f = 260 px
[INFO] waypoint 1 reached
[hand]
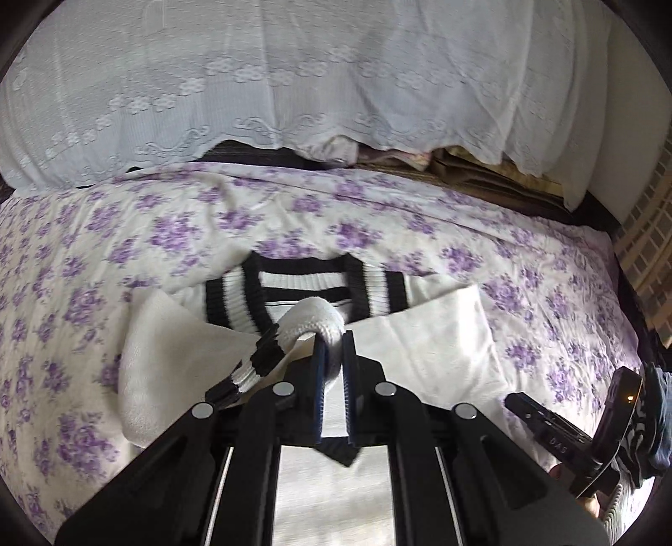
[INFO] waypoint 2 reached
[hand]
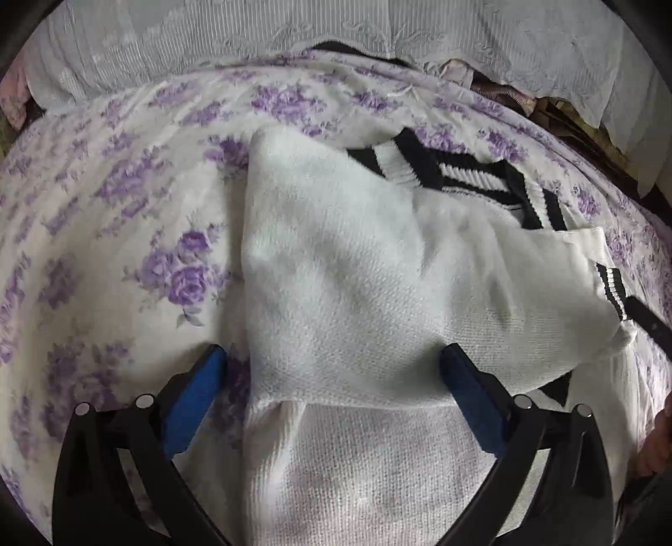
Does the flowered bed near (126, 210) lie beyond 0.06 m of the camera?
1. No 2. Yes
2
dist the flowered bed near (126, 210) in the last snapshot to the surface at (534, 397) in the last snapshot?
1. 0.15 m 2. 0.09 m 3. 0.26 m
3
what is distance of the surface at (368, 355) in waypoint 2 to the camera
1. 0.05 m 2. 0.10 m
2
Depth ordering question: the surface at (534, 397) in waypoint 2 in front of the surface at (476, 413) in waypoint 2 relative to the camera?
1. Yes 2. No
2
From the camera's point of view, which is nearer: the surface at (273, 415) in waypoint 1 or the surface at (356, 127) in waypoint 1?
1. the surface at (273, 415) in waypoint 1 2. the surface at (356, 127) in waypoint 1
1
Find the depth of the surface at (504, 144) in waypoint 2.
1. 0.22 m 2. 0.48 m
1
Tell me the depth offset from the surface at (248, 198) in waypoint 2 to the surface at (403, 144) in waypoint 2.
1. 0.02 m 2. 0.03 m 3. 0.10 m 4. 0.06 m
4
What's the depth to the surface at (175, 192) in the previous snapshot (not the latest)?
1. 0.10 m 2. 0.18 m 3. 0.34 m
3
